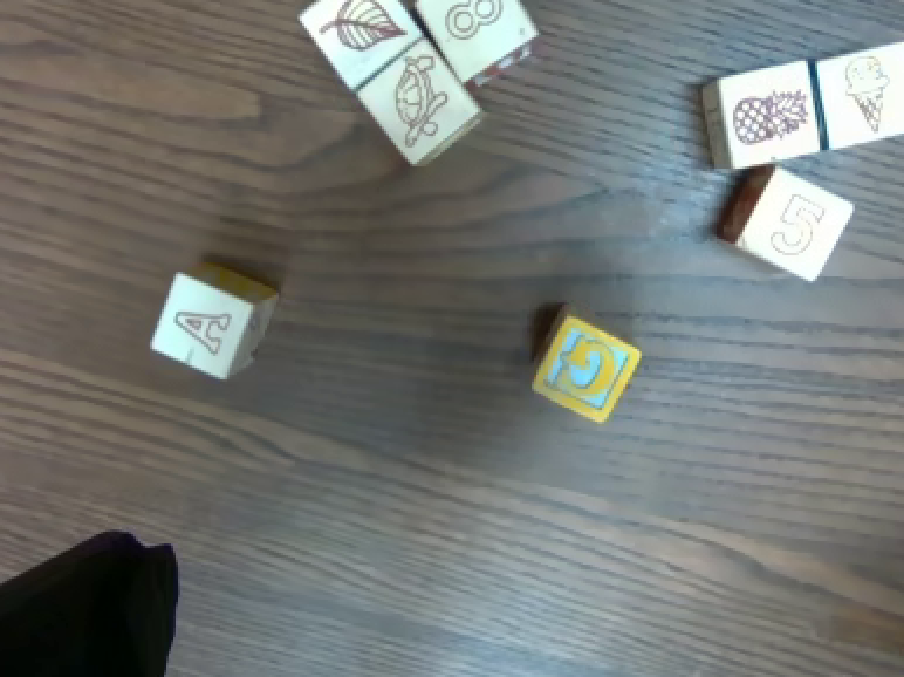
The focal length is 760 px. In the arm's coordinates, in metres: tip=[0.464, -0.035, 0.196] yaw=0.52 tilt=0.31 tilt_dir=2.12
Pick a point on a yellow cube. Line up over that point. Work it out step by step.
Yellow cube: at (591, 359)
Going straight down, the gripper lands at: (525, 321)
Offset right in the image ≈ 0.023 m
Offset up in the image ≈ -0.008 m
Image right, in the arm's axes = (cos(yaw), sin(yaw)) = (cos(0.52), sin(0.52)) = (0.868, 0.497)
Image up, in the arm's axes = (-sin(yaw), cos(yaw)) = (-0.497, 0.868)
Move = offset right × image right + offset up × image up = 0.023 × (0.868, 0.497) + (-0.008) × (-0.497, 0.868) = (0.024, 0.004) m
Goal = tip + move = (0.464, -0.035) + (0.024, 0.004) = (0.488, -0.031) m
Distance to move = √(0.024² + 0.004²) = 0.024 m
Lined up already (within 0.02 m)? 0.024 ≥ 0.02, so no
